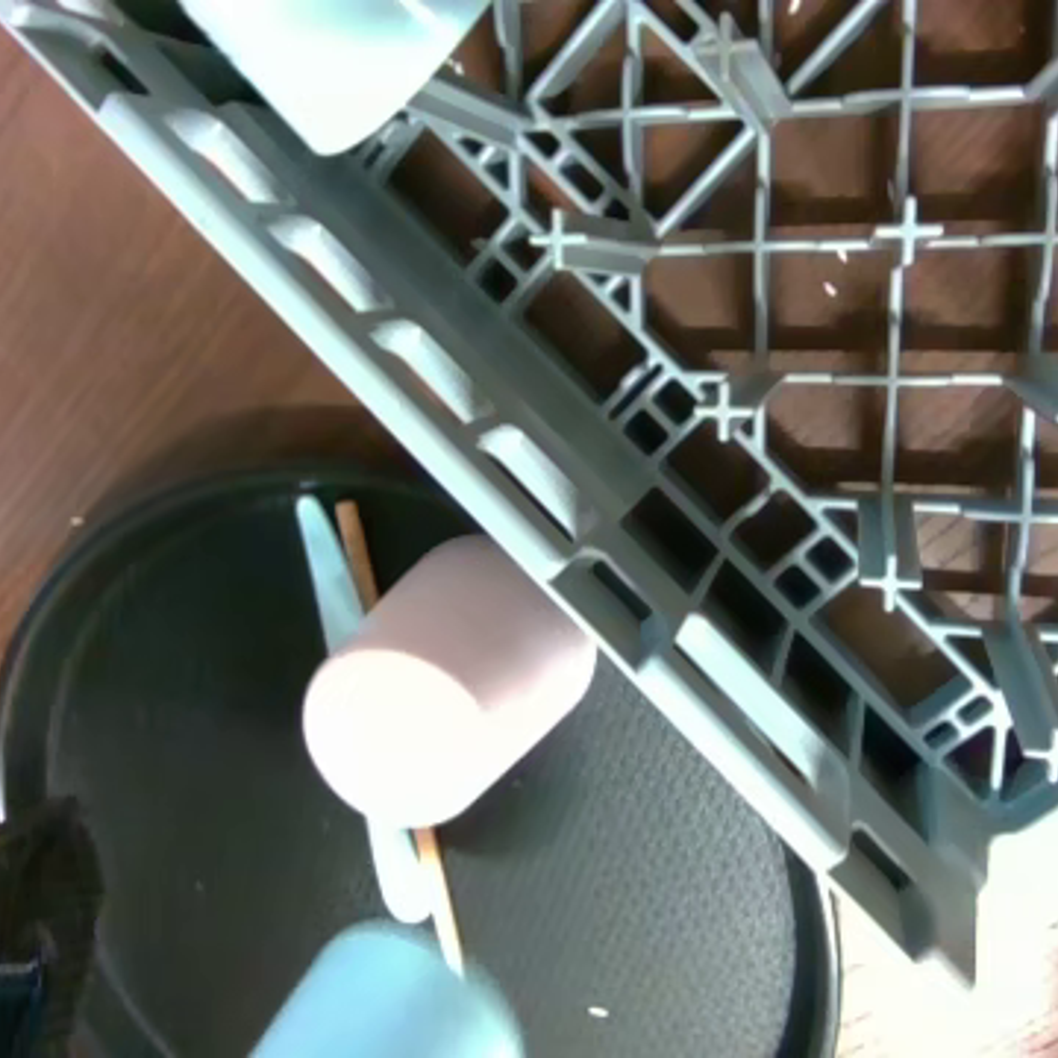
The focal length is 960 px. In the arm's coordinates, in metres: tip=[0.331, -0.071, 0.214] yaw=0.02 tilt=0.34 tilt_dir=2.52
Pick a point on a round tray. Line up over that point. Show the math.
Round tray: pixel (642, 912)
Going straight down, the gripper lands at: (776, 492)
Gap right in the picture ≈ -0.043 m
Gap up in the picture ≈ -0.166 m
Picture right, in the arm's axes = (cos(yaw), sin(yaw)) = (cos(0.02), sin(0.02)) = (1.000, 0.020)
Picture up, in the arm's axes = (-sin(yaw), cos(yaw)) = (-0.020, 1.000)
Move = gap right × picture right + gap up × picture up = -0.043 × (1.000, 0.020) + (-0.166) × (-0.020, 1.000) = (-0.040, -0.167) m
New position = tip + move = (0.331, -0.071) + (-0.040, -0.167) = (0.291, -0.238) m
Length of the move = √((-0.040)² + (-0.167)²) = 0.172 m
Lined up already (within 0.02 m)? 0.172 ≥ 0.02, so no
